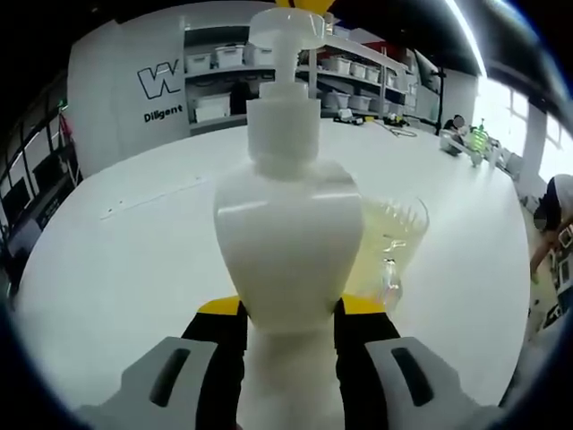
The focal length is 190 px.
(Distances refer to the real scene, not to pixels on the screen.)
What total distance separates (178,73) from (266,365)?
267.5 centimetres

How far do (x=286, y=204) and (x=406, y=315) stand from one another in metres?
0.163

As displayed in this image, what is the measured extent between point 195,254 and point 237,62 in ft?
6.631

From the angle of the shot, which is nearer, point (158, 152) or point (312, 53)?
point (158, 152)

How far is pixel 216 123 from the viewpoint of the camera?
1768 millimetres

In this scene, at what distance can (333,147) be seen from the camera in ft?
1.788

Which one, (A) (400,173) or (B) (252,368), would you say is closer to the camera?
(B) (252,368)

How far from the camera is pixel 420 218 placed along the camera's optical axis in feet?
0.824

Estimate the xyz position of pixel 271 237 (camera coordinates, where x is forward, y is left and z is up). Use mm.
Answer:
(65, 7, -8)

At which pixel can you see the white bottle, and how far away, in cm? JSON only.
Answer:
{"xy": [286, 242], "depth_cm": 6.7}

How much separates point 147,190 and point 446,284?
568 millimetres

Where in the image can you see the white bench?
[116,260]

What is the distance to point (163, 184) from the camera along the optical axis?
1.197 ft

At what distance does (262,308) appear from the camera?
8.8 centimetres

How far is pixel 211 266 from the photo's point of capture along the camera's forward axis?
0.621 ft

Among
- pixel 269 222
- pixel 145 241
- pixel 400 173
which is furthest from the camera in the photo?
pixel 400 173

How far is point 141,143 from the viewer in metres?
1.746

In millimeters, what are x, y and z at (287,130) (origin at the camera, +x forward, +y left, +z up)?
(62, 1, 30)

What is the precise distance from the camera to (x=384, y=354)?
5.1 centimetres
